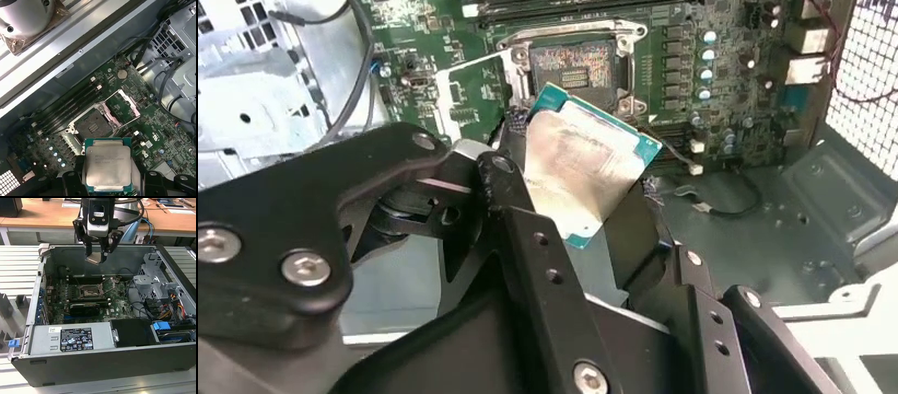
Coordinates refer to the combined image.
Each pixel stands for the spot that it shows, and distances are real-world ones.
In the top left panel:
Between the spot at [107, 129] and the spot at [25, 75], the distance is 8.6 inches.
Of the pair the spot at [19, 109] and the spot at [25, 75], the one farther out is the spot at [25, 75].
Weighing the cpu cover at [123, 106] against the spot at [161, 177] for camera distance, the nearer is the spot at [161, 177].
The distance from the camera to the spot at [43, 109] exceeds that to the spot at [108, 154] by 7.1 inches.
